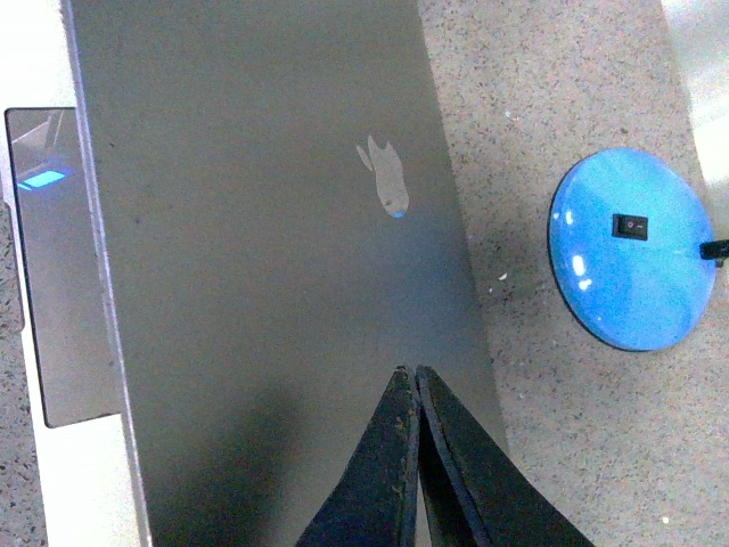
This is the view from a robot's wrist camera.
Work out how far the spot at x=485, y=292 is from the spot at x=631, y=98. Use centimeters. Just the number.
20.4
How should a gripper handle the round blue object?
Hold it gently by its rim, keeping clear of the small black part on top and the black piece at its edge.
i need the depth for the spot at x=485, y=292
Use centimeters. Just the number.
26.8
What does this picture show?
It shows a close view of a gripper above a large dark grey panel, with a glossy round blue object beside it on a speckled surface.
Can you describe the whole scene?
A large dark grey panel lies across a speckled grey surface, with a white-framed object holding a dark glossy panel on the left. On the right is a round, shiny blue object with a small black part on it and a black piece at its edge. Dark pointed gripper fingers reach in from the bottom.
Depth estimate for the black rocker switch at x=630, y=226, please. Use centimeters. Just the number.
27.1
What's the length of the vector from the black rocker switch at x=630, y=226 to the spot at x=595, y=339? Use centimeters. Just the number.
7.5
